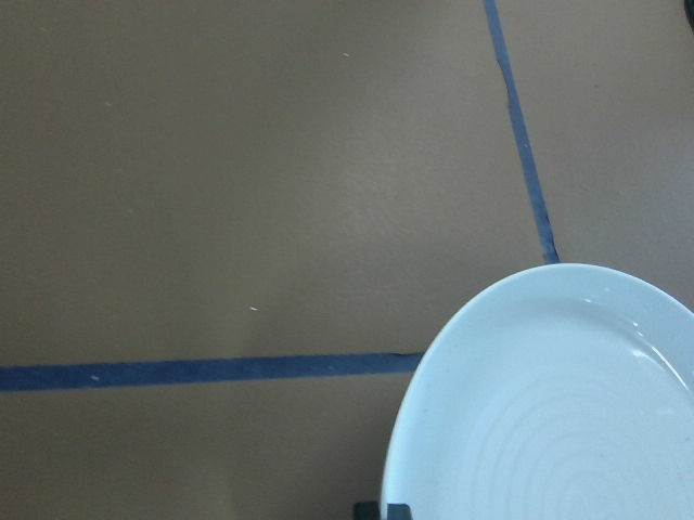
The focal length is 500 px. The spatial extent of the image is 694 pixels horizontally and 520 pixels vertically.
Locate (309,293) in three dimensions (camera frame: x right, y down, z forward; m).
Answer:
(-0.019, 0.015, 0.252)

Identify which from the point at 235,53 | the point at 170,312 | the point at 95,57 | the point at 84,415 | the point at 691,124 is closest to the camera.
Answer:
the point at 84,415

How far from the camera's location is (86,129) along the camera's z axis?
250 millimetres

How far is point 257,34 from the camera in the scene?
30.0 centimetres

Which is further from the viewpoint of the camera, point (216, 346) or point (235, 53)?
point (235, 53)

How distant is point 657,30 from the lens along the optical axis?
426 millimetres

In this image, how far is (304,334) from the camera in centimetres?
24.4

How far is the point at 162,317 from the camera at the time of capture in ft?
0.748

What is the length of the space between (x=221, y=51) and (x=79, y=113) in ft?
0.281

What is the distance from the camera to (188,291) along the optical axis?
23.5 centimetres

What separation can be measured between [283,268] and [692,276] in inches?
10.74

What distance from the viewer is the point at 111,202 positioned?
24.0 cm

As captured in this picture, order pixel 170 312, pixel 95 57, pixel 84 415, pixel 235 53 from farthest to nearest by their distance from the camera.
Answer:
1. pixel 235 53
2. pixel 95 57
3. pixel 170 312
4. pixel 84 415

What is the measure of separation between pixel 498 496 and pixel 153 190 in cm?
20.6

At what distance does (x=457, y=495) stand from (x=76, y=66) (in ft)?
0.891

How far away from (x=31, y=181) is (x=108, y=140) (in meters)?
0.040

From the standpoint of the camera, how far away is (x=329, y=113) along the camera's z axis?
0.966ft

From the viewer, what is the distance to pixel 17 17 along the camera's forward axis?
10.25 inches

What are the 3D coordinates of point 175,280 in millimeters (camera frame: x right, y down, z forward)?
(-80, 8, 236)

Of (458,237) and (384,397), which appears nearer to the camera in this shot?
(384,397)

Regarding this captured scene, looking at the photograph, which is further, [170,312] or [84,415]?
[170,312]

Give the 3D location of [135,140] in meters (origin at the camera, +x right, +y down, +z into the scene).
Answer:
(-0.107, -0.062, 0.255)

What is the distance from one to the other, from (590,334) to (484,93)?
0.600ft
